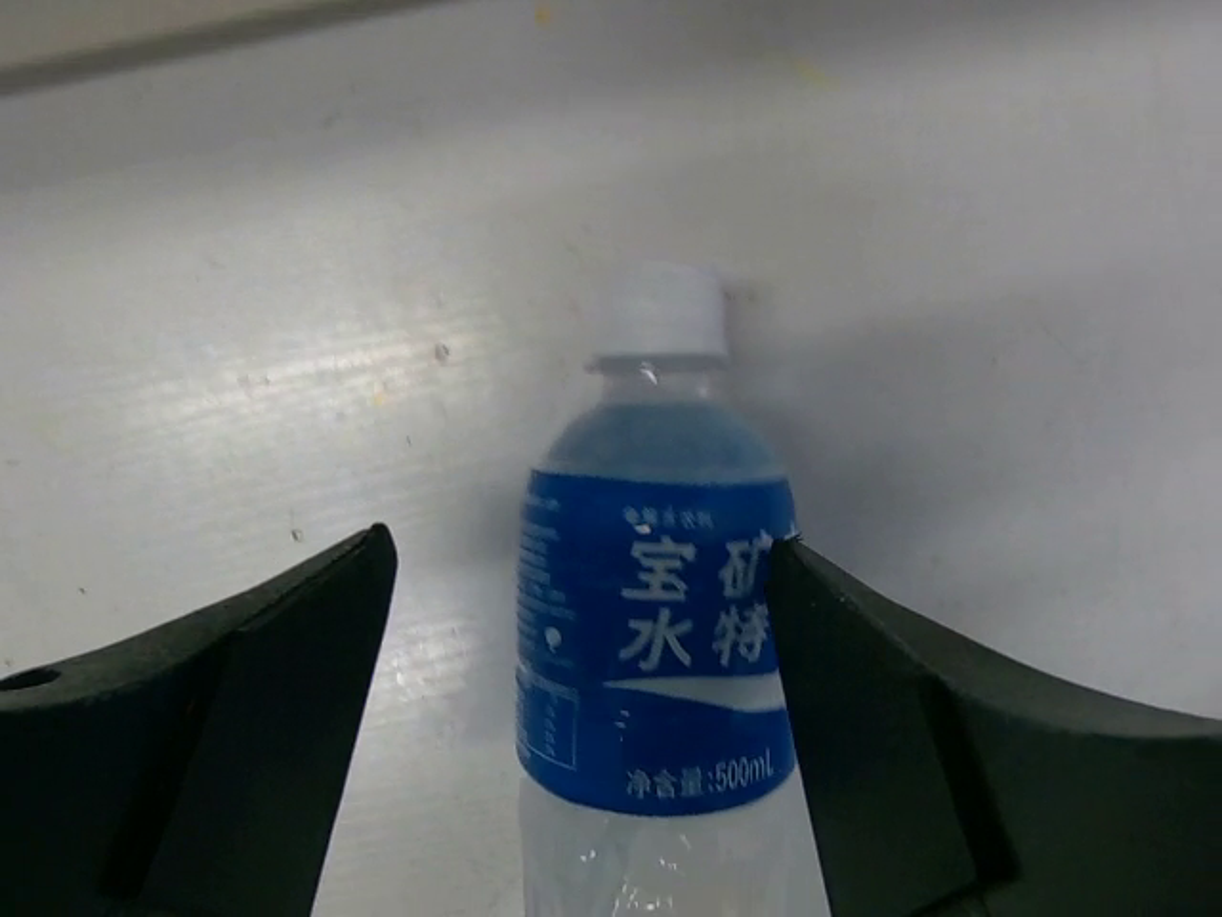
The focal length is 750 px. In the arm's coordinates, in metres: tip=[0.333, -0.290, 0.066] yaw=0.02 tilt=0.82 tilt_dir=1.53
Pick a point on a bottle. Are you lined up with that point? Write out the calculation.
Bottle: at (659, 797)
Spot straight below the gripper: (578, 552)
Offset right in the picture: about 0.015 m
Offset up in the picture: about -0.042 m
Picture right, in the arm's axes = (cos(yaw), sin(yaw)) = (cos(0.02), sin(0.02)) = (1.000, 0.020)
Picture up, in the arm's axes = (-sin(yaw), cos(yaw)) = (-0.020, 1.000)
Move = offset right * picture right + offset up * picture up = 0.015 * (1.000, 0.020) + (-0.042) * (-0.020, 1.000) = (0.016, -0.042) m
Target = tip + move = (0.333, -0.290) + (0.016, -0.042) = (0.349, -0.332) m
Distance to move = sqrt(0.016^2 + (-0.042)^2) = 0.045 m
Lined up (within 0.02 m)? 0.045 >= 0.02, so no
